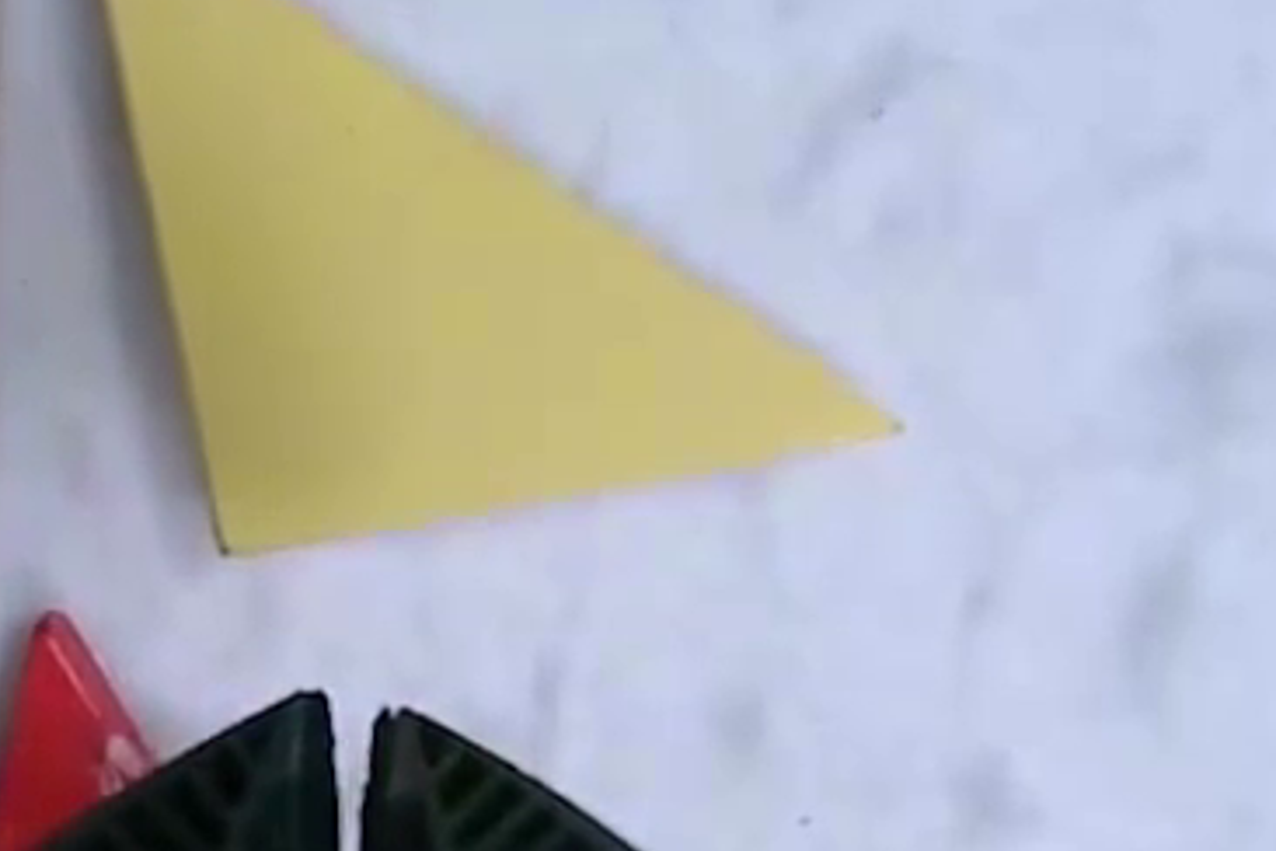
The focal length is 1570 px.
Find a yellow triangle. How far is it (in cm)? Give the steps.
Position in the image: (413, 326)
Edge pixels: (219, 545), (496, 138)
Span in the image = √((496 − 219)² + (545 − 138)²) = 492 px
Physical span ≈ 4.9 cm
Depth = focal length × physical span ÷ span in the image = 1570 × 4.9 ÷ 492 = 15.6 cm
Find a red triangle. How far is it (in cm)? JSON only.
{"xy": [57, 744], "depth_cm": 16.4}
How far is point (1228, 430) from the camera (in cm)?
16.5
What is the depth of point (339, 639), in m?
0.170
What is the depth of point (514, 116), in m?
0.162
